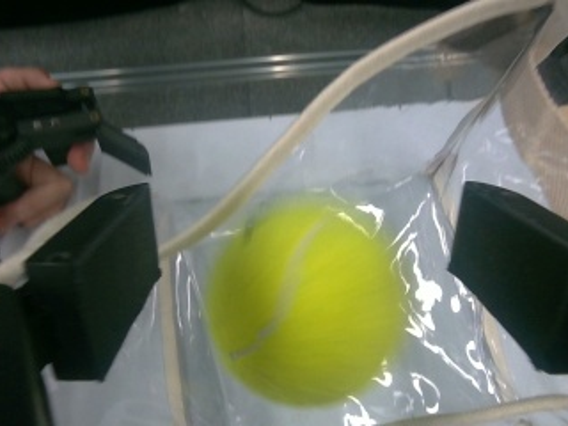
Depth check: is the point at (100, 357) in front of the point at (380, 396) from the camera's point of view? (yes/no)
yes

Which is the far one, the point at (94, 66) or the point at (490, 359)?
point at (94, 66)

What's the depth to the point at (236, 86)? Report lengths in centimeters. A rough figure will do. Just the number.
127

